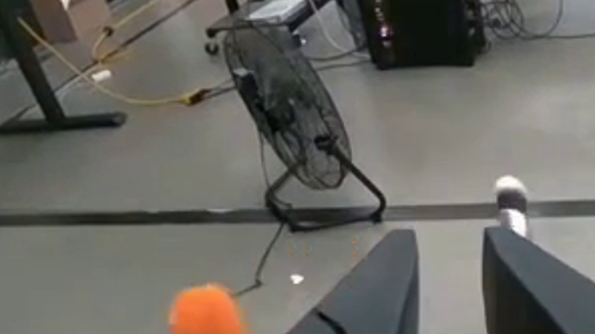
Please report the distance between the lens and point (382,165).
209.7 centimeters
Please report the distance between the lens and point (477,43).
259.1 centimeters
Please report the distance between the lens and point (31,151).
298.3 centimeters
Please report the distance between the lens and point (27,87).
365.8 centimeters
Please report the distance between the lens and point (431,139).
215.8 centimeters
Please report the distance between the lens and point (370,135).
229.0 centimeters
